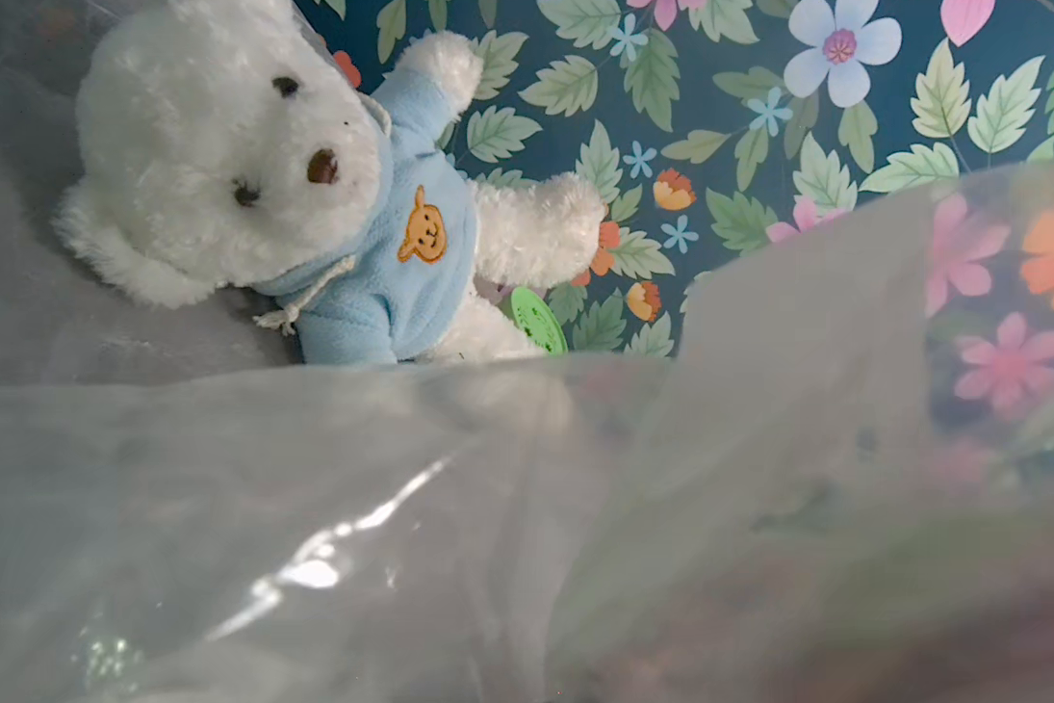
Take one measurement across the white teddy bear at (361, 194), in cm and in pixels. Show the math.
True size ≈ 28.1 cm
Edge pixels: (85, 81), (569, 279)
Size in the image = √((569 − 85)² + (279 − 81)²) = 523 px
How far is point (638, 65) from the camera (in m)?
0.55
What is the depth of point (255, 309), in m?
0.34
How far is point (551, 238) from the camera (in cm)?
44.3
